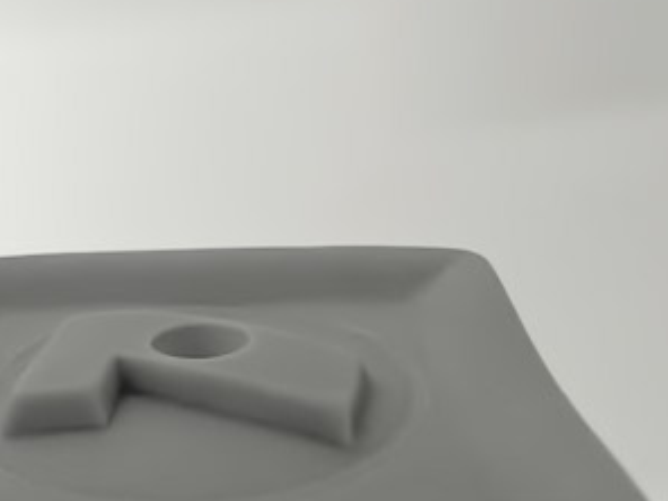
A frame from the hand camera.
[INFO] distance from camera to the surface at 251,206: 24.8 cm
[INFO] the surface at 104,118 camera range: 24.0 cm
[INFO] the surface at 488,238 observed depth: 25.4 cm
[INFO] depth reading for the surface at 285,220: 24.9 cm
